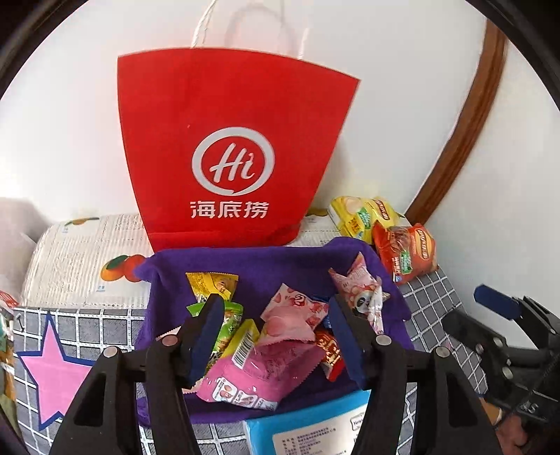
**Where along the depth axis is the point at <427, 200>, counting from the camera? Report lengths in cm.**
About 52.8 cm from the camera.

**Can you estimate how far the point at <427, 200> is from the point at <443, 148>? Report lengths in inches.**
The distance is about 6.8 in.

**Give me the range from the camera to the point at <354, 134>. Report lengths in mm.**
Roughly 348 mm from the viewpoint.

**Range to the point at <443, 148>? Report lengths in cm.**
That's 42.4 cm.

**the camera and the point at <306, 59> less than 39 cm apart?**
Yes

